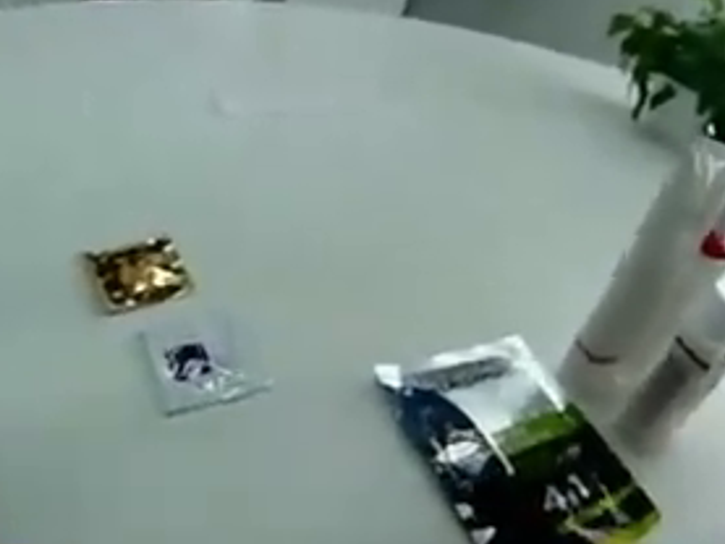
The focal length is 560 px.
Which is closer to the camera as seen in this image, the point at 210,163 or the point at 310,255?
the point at 310,255

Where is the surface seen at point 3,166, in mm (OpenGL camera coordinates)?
(-312, 98, -404)

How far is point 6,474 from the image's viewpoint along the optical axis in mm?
211

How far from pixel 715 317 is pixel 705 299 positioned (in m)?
0.01

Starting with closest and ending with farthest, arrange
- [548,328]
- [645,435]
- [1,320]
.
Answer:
[1,320] < [645,435] < [548,328]

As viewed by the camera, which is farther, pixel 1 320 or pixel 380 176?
pixel 380 176

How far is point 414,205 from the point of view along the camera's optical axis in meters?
0.49

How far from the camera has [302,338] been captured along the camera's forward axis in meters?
0.33

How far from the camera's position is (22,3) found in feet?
5.64

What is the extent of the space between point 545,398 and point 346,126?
0.38m

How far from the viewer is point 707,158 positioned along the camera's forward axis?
0.24 m

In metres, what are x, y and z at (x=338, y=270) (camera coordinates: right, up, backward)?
(-0.017, 0.001, -0.389)

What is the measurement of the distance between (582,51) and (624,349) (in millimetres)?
2869

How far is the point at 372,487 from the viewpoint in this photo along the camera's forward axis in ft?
0.85

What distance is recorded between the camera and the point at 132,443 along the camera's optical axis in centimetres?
24.6

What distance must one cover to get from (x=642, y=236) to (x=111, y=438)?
0.30 m

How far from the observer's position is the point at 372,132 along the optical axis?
1.968 feet

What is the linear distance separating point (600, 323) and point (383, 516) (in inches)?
6.97

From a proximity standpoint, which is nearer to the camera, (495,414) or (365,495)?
(365,495)

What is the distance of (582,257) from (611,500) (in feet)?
0.89

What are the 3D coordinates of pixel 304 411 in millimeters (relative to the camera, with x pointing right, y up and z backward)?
(-31, -74, -288)

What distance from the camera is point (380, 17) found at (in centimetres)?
114.7

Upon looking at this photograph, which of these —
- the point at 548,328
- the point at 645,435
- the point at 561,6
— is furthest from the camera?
the point at 561,6
